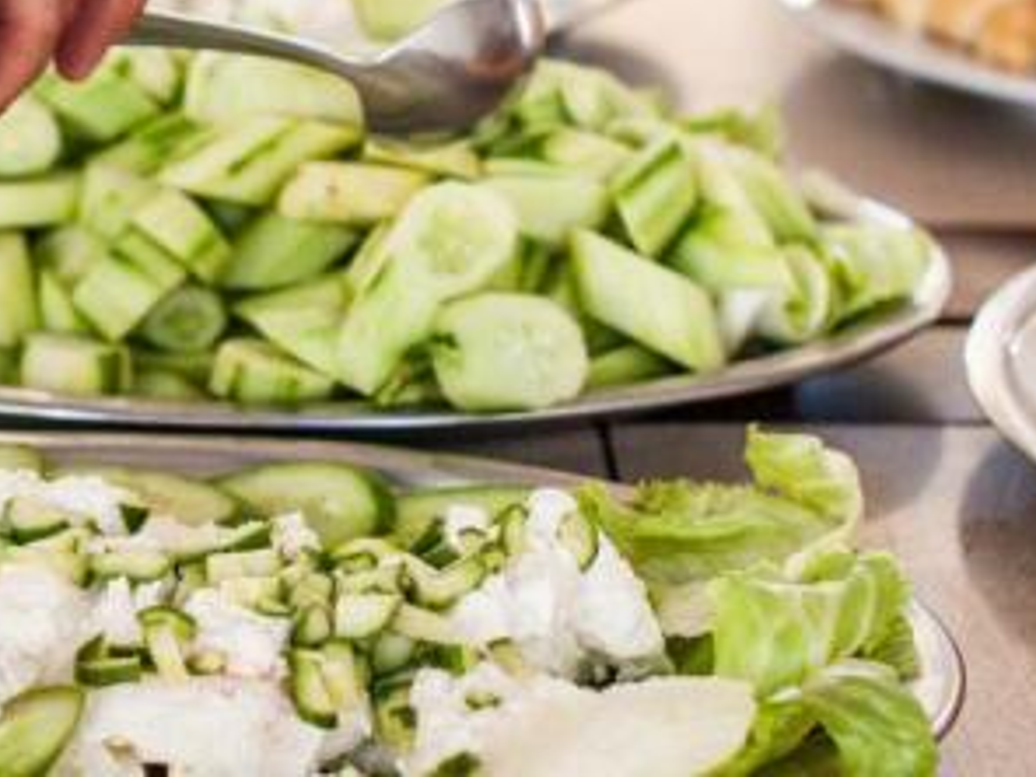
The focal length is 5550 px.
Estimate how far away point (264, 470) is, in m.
1.469
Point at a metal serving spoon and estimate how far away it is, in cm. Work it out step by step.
Position in the image: (407, 68)
Opposite edges: (120, 40), (530, 64)
Size in pixels = sqrt((530 - 120)**2 + (64 - 40)**2) = 411 px
Actual size ~ 12.3 cm
Depth = focal length * actual size / size in pixels = 5550 * 12.3 / 411 = 166.1 cm
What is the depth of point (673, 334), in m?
1.574
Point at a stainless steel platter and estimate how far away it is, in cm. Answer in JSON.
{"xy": [299, 421], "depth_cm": 155.1}
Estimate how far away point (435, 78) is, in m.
1.658
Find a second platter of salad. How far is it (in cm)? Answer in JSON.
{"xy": [271, 253], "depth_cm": 160.7}
